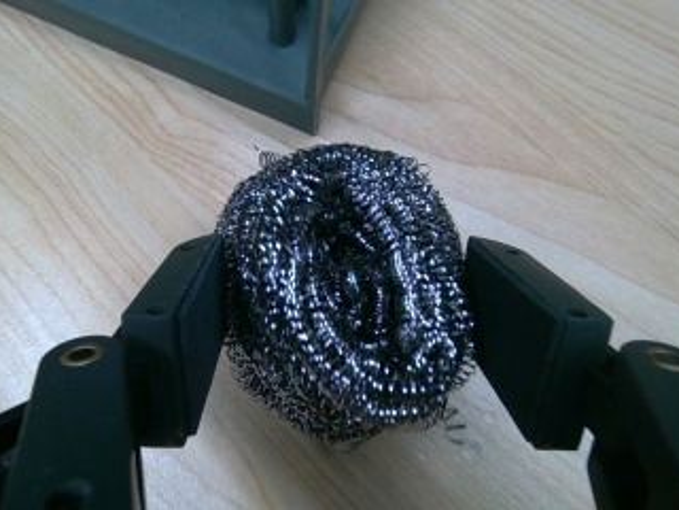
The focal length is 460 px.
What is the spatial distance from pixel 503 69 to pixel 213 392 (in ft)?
0.471

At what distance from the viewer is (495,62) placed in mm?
166

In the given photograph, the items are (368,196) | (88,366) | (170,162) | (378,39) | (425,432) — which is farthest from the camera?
(378,39)

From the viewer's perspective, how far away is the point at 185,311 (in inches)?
2.74

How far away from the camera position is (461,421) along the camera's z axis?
0.123m

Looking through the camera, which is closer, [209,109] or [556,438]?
[556,438]

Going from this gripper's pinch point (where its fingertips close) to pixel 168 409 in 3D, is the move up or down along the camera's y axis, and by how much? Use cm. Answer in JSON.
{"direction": "down", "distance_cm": 1.8}

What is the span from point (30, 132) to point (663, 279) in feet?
0.666

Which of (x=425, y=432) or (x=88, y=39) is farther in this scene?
(x=88, y=39)

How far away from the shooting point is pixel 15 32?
0.521ft

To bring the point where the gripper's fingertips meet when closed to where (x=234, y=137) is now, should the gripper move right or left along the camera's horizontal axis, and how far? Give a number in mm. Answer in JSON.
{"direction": "left", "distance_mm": 35}

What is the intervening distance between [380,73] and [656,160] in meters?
0.094

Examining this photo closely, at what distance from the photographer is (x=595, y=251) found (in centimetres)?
14.4

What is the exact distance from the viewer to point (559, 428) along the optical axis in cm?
7.8

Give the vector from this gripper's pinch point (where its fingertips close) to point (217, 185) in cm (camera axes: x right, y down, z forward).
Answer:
(-3.9, -2.8, 3.0)

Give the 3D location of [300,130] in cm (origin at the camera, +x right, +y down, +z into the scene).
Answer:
(-1.3, -4.1, 15.1)

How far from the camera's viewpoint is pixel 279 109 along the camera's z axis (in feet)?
0.482

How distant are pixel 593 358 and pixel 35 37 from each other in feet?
0.643

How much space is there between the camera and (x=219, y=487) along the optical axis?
0.113 m

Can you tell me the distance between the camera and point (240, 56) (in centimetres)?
14.3

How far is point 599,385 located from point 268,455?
7.9 centimetres

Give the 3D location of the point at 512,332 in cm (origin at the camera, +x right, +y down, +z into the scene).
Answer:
(3.1, 1.4, 8.4)

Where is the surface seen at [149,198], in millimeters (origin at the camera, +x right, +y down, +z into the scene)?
(-59, -17, 139)

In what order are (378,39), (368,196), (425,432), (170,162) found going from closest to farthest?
(368,196) < (425,432) < (170,162) < (378,39)

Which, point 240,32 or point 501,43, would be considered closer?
point 240,32

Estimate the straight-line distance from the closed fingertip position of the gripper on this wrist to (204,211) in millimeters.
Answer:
54

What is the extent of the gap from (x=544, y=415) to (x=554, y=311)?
1.8 cm
